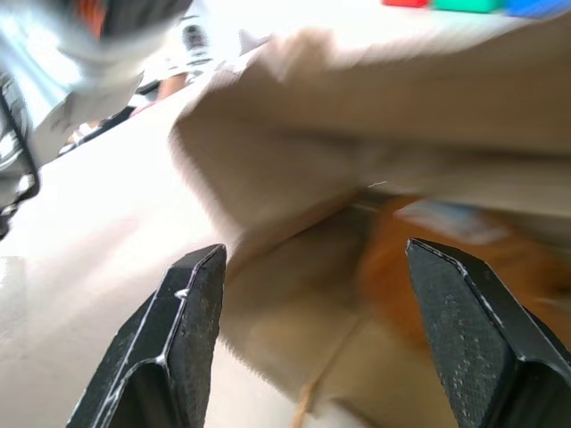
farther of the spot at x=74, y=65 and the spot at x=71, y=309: The spot at x=71, y=309.
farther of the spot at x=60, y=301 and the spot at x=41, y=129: The spot at x=60, y=301.
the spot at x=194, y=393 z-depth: 7.0cm.
